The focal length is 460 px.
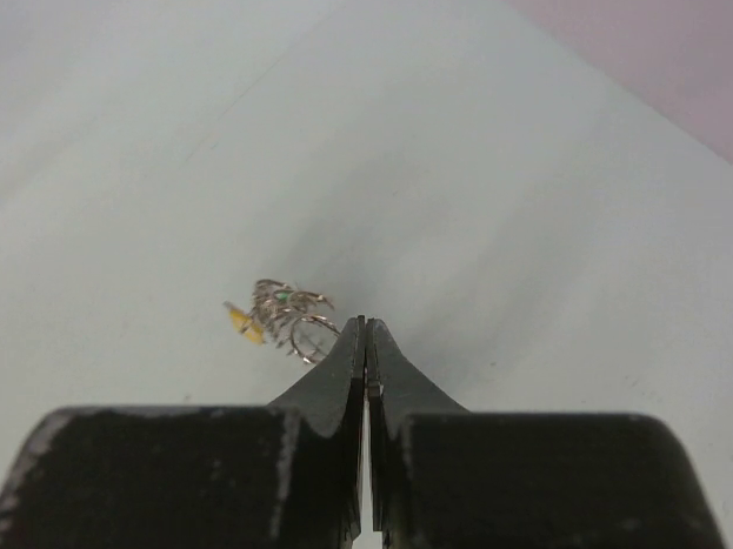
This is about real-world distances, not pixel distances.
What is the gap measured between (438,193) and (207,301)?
0.671ft

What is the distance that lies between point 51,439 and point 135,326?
0.331 m

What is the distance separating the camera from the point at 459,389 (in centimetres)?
34.0

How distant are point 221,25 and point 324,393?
1.425 feet

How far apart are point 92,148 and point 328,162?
0.624 ft

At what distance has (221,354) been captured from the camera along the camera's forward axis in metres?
0.332

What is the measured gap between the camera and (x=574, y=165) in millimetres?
409

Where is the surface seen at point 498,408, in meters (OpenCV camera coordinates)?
(0.098, 0.099, 0.339)

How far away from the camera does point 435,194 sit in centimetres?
38.8

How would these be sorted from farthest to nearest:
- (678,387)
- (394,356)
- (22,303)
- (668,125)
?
1. (668,125)
2. (678,387)
3. (22,303)
4. (394,356)

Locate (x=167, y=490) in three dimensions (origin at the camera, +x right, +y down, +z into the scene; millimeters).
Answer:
(-14, 15, 31)

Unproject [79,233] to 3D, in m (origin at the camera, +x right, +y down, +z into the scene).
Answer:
(-0.218, -0.031, 0.347)

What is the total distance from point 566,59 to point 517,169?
135 mm

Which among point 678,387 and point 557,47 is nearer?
point 678,387

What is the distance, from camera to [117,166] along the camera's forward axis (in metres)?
0.367

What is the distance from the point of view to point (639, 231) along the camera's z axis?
395 mm

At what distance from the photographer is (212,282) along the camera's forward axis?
34.7 cm

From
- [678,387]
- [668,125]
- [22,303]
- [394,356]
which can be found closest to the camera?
[394,356]

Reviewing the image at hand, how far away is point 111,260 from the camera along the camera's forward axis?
1.127ft

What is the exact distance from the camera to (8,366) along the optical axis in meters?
0.315

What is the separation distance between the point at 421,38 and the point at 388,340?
15.76 inches

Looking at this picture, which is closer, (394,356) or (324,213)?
(394,356)

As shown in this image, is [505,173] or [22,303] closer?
[22,303]
